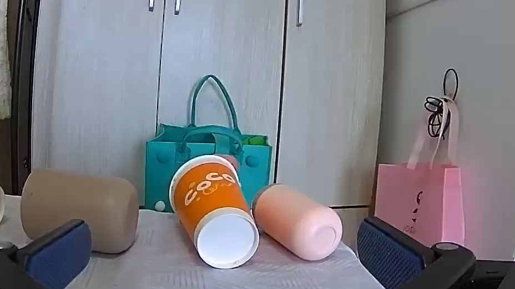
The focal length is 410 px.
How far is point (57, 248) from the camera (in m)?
0.10
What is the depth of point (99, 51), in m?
1.06
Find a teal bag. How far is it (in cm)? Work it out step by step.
Pixel: (176, 144)
Edges: (147, 142), (269, 145)
Apparent size = √((269 − 147)² + (145 − 142)²) = 122 px
True size ≈ 28.2 cm
Depth = focal length × true size / apparent size = 410 × 28.2 / 122 = 94.8 cm
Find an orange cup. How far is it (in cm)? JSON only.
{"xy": [206, 196], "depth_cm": 40.1}
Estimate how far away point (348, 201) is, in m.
1.26
